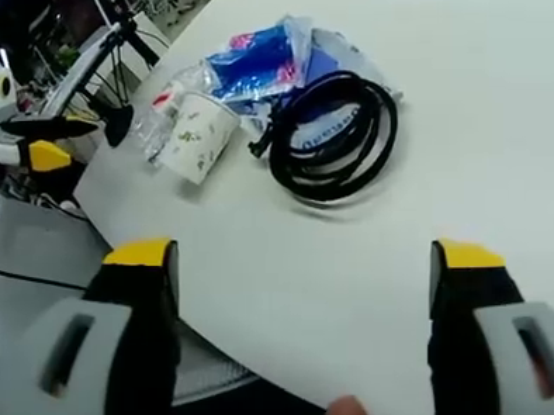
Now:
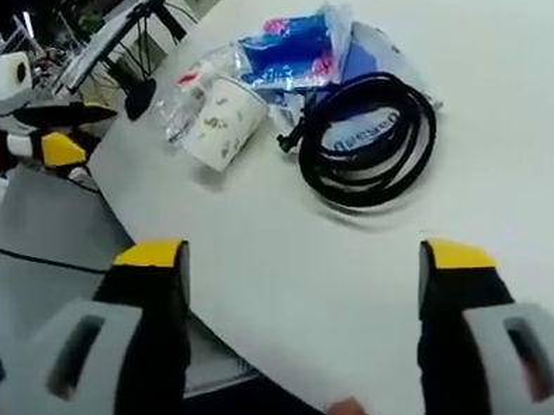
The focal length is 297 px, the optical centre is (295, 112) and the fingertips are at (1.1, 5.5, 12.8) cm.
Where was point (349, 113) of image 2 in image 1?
[315, 114]
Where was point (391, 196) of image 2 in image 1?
[358, 186]
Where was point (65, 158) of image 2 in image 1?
[52, 163]
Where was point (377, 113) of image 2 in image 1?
[341, 110]
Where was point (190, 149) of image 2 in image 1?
[168, 164]
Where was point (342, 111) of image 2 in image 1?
[308, 113]
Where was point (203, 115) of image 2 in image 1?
[177, 130]
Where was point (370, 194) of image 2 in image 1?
[338, 187]
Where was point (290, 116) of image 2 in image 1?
[259, 123]
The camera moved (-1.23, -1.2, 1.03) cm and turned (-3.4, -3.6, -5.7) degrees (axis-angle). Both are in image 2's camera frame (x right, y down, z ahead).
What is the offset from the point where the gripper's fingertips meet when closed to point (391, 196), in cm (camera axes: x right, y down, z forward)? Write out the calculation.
Match in image 1: (358, 186)
Lens distortion: too large to triangulate
Depth ≈ 18.4 cm
Right of the camera ≈ 6.4 cm
Down from the camera ≈ 5.6 cm
From the fingertips = (right, down, depth) - fingertips = (6.4, 5.6, 18.4) - (1.1, 5.5, 12.8) = (5.3, 0.1, 5.6) cm
Between the fingers? no
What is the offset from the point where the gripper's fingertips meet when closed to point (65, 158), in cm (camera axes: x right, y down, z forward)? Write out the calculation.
Match in image 1: (52, 163)
Lens distortion: too large to triangulate
Depth ≈ 20.5 cm
Right of the camera ≈ -20.7 cm
Down from the camera ≈ 4.2 cm
From the fingertips = (right, down, depth) - fingertips = (-20.7, 4.2, 20.5) - (1.1, 5.5, 12.8) = (-21.8, -1.3, 7.7) cm
Between the fingers? no
